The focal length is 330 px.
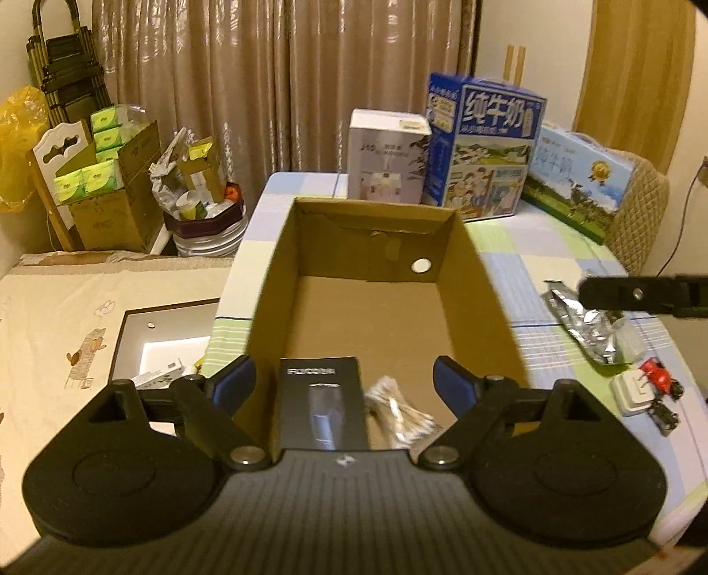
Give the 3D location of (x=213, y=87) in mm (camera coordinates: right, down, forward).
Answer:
(-631, -922, 1296)

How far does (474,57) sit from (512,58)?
1.317ft

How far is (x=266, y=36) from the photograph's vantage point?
1.138 metres

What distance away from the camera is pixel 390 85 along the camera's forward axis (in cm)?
132.0

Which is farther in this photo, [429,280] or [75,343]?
[75,343]

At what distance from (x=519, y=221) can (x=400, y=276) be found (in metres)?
0.380

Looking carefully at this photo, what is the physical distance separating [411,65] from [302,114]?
0.558 m

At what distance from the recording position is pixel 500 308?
275 millimetres

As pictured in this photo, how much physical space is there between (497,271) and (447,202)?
15.7 centimetres

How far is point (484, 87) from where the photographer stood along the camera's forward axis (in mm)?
440

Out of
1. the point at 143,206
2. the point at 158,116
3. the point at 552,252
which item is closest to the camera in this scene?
the point at 552,252

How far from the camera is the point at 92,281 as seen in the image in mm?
843

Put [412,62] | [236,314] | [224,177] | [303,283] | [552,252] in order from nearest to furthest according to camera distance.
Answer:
[236,314]
[303,283]
[552,252]
[224,177]
[412,62]

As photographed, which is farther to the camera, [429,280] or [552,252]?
[552,252]

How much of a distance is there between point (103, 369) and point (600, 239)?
122.6cm

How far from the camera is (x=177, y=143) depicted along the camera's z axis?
3.233 ft

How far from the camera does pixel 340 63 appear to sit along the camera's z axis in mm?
1252

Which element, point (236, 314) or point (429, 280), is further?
point (429, 280)

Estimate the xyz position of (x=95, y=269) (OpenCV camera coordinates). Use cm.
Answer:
(-84.2, -3.7, 88.1)

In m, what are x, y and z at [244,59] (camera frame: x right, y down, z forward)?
(-0.465, -1.019, 1.224)

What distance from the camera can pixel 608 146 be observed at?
656 mm

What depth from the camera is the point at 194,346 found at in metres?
0.692

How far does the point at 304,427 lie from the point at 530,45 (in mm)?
1203
